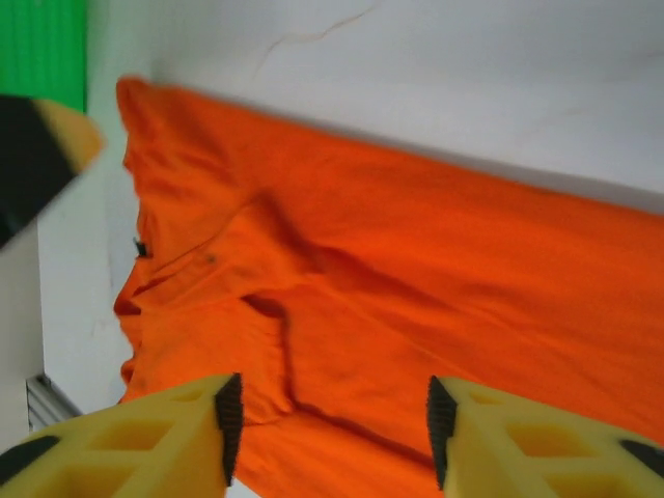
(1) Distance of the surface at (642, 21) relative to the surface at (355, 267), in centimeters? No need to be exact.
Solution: Looks like 15 centimeters.
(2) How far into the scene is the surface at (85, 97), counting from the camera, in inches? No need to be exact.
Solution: Its depth is about 16 inches.
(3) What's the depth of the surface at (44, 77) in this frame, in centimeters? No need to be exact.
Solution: The depth is 35 centimeters.
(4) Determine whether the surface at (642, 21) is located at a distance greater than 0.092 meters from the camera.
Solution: yep
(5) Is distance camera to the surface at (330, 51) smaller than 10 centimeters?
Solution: nope
